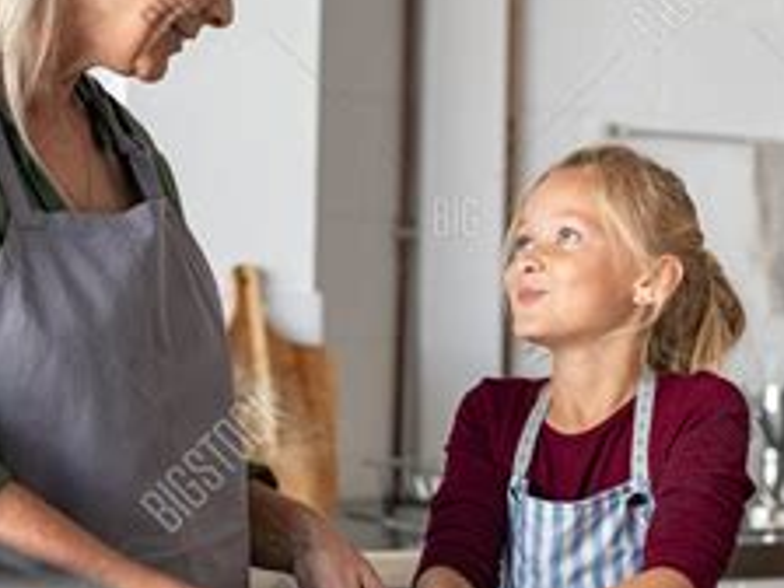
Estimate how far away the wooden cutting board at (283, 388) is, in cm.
322.1
